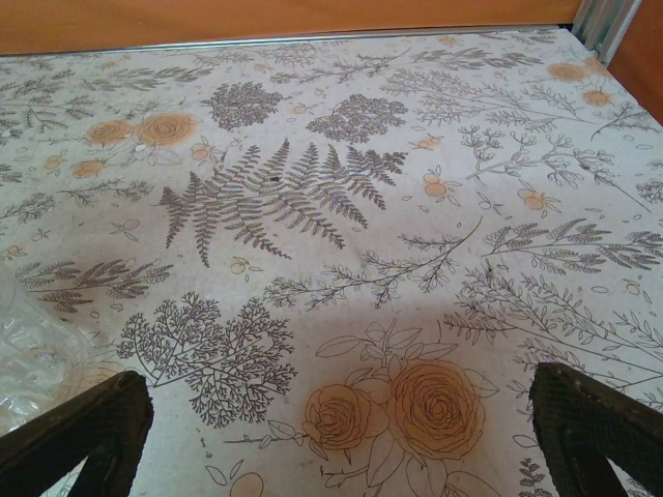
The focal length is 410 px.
Q1. Distance the end effector must still advance to draw level with the bottle at pixel (45, 352) (millimeters)? Digits only.
A1. 51

Q2. The gripper must shift which way to line up with the bottle at pixel (45, 352), left or right?
A2. left

